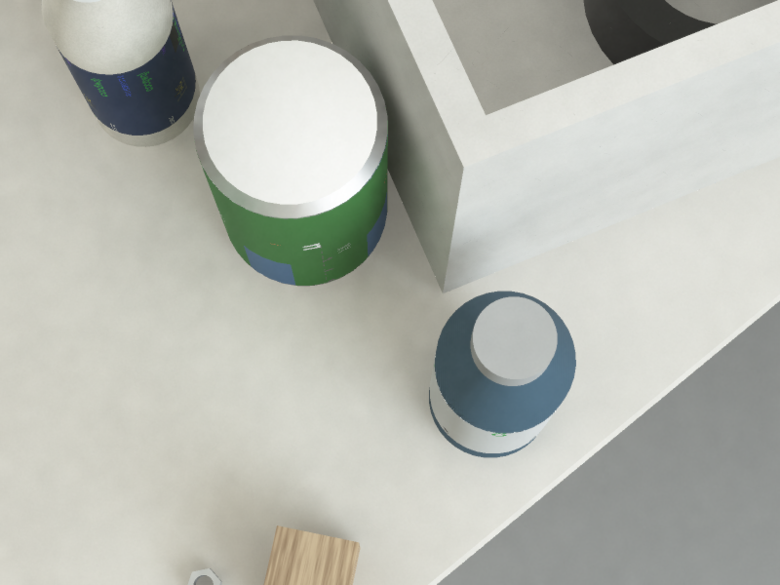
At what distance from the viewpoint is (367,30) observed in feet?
1.76

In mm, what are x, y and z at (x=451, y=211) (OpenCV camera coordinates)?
(23, -30, 509)

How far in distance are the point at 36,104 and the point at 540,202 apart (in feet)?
0.82

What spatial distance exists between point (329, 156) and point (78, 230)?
0.16 m

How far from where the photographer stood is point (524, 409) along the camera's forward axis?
1.675ft

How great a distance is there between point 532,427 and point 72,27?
0.767 feet

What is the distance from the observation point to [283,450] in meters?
0.60

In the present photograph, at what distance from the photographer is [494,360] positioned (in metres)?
0.49

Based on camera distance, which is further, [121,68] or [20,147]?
[20,147]

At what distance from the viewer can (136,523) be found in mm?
593

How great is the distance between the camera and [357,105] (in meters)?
0.52

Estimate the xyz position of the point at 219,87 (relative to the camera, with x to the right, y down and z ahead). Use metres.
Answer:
(-0.065, -0.078, 0.525)

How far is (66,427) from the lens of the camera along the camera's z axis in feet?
1.98

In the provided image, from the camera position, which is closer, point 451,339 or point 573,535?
point 451,339

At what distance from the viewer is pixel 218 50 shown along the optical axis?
2.123ft

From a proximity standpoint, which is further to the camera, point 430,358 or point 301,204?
point 430,358

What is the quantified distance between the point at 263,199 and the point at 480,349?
0.10m

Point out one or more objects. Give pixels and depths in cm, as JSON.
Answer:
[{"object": "bottle", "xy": [500, 372], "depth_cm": 48.5}]
